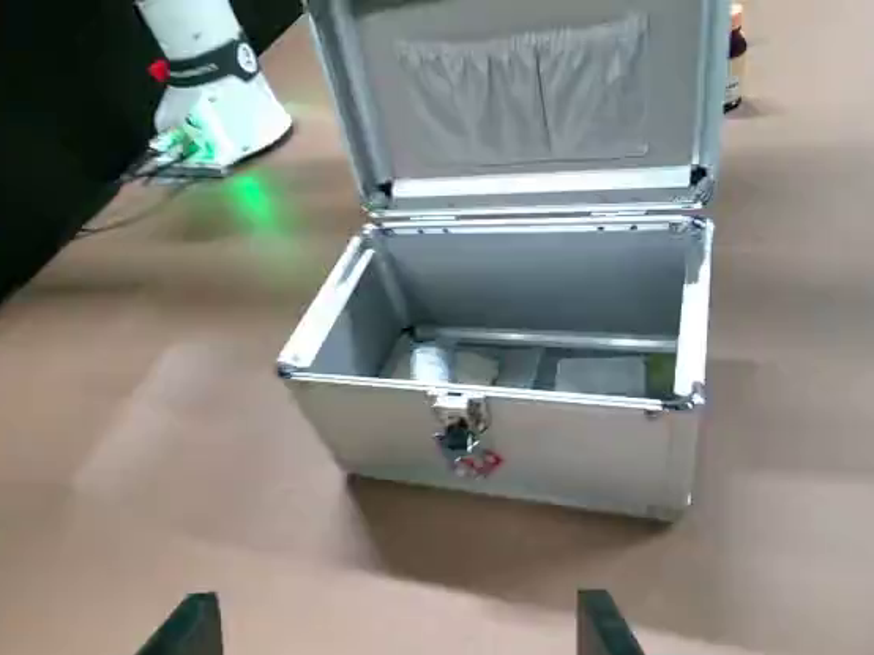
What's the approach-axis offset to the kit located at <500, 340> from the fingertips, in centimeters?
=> 36.7 centimetres
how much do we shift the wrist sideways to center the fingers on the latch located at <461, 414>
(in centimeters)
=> 2.1 centimetres to the right
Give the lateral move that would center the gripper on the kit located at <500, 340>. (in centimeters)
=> 6.0 centimetres to the right
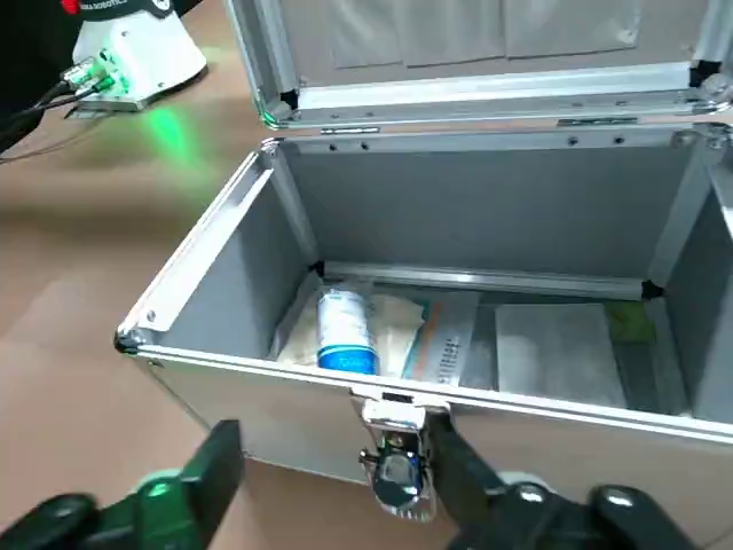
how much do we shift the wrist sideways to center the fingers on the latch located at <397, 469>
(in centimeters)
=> 1.8 centimetres to the right
